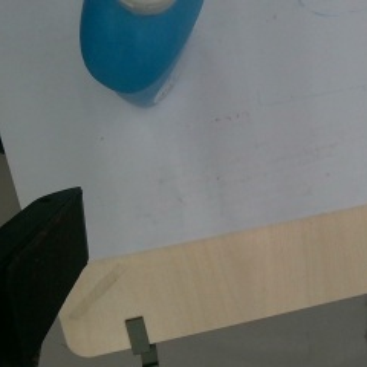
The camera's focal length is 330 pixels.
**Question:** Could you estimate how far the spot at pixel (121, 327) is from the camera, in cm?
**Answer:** 35.7 cm

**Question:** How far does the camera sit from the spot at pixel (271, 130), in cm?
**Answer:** 33.0 cm

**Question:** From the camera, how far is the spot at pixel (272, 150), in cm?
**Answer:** 33.4 cm

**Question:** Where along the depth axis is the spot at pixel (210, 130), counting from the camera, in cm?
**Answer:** 32.8 cm

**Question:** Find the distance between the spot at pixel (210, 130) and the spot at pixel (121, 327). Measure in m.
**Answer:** 0.228 m

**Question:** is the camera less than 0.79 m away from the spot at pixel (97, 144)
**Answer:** Yes

